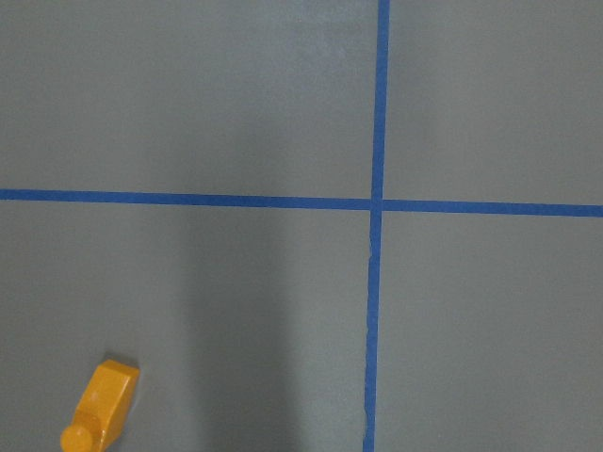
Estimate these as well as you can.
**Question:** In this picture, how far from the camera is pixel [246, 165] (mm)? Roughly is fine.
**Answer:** About 389 mm

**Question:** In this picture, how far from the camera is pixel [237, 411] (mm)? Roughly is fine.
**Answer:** About 386 mm

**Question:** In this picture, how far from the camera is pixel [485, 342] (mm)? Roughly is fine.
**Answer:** About 377 mm

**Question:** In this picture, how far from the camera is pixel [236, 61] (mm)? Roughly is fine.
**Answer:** About 391 mm

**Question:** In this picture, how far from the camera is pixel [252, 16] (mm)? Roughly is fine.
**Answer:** About 390 mm

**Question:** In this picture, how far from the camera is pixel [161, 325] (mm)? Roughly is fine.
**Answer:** About 391 mm

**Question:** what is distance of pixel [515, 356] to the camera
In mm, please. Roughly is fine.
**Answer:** About 375 mm

